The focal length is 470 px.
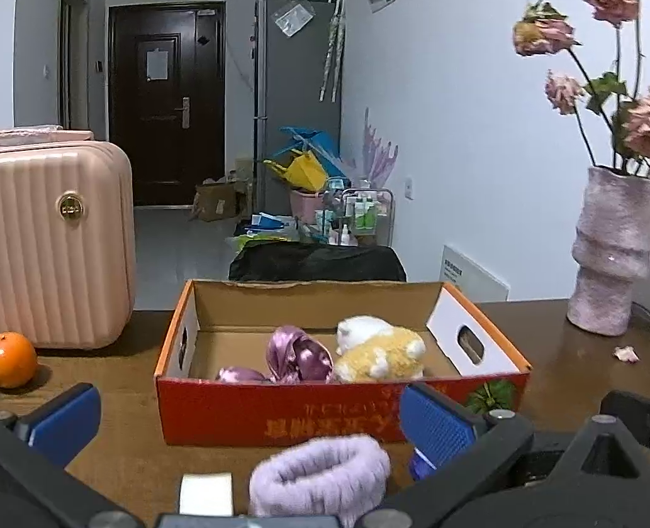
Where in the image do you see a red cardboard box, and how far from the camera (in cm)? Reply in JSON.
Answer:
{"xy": [317, 417], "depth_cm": 36.7}

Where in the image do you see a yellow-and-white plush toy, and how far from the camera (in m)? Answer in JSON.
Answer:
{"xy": [380, 354], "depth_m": 0.440}

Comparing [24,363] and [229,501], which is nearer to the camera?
[229,501]

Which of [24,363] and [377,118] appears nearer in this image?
[24,363]

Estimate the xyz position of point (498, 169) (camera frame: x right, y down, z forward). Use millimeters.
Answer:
(513, -274, 1299)

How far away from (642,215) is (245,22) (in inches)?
177.42

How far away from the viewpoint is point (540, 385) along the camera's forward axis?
0.495m

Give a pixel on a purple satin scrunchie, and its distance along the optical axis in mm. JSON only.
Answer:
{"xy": [296, 354], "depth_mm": 423}

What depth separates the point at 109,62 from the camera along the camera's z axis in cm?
401.3

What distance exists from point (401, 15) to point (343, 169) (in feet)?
2.761

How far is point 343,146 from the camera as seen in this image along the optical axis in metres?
2.943

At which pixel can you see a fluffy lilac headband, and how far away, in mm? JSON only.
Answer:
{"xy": [320, 473], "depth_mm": 299}

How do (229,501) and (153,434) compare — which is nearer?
(229,501)

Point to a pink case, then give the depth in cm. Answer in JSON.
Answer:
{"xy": [12, 246], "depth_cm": 41.6}

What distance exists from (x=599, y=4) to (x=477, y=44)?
1.017 metres

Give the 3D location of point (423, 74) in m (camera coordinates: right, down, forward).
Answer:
(0.410, -0.749, 1.749)

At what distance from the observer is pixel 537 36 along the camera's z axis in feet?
1.296

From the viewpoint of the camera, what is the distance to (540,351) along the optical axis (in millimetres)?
572

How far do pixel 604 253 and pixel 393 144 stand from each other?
1.622 m

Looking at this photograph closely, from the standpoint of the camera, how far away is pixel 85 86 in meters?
3.379

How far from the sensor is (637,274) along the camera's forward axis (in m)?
0.573

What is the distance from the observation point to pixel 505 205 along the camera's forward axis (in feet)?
4.185

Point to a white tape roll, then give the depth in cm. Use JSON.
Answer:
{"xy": [204, 491], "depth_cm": 24.8}
